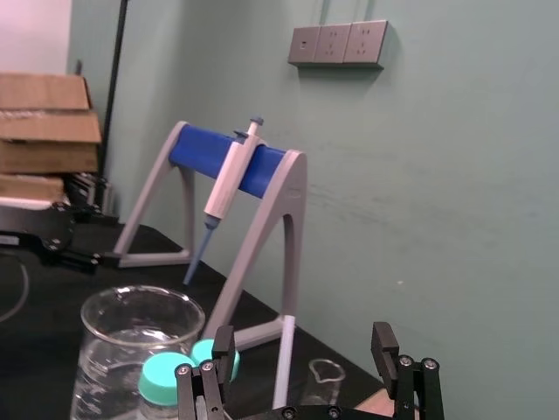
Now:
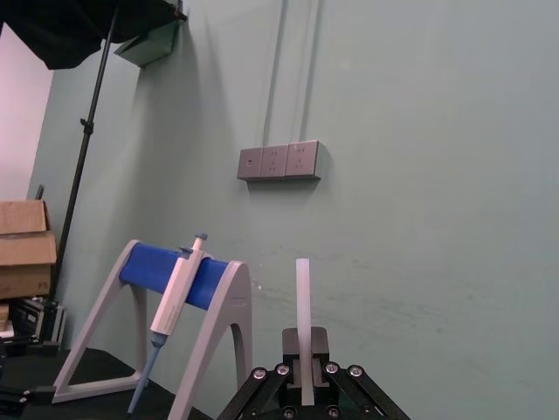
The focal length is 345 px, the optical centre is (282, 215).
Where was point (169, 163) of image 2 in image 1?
[212, 40]
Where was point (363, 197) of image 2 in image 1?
[432, 93]
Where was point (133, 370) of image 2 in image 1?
[181, 248]
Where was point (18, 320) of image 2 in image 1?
[72, 193]
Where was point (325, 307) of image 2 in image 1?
[370, 208]
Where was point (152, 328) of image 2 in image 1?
[206, 210]
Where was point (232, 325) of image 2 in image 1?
[285, 215]
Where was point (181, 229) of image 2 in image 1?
[224, 116]
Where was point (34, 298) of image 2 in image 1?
[83, 175]
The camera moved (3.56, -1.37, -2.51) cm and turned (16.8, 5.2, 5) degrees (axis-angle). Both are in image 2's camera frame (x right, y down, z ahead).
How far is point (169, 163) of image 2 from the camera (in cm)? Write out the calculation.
Same point in image 1: (212, 40)
Lens distortion: small
With the camera's turn undone = (212, 40) rotated by (-16.8, -5.2, -5) degrees = (177, 158)
Parallax in x = 177 - 169 = 8 px, too small to triangulate
Depth by eye ≈ 126.9 cm
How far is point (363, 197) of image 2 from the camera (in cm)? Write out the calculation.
Same point in image 1: (432, 93)
Lens distortion: small
With the camera's turn undone = (432, 93) rotated by (-16.8, -5.2, -5) degrees = (382, 191)
Parallax in x = 382 - 363 = 19 px
Pixels from centre = 382 - 282 = 100 px
Depth = (focal length · move right - pixels from centre · move ahead) / parallax = (345 · 3.56 - 100 · (-2.51)) / 19 = (1228.2 - (-251)) / 19 = 1479.2 / 19 = 77.9 cm
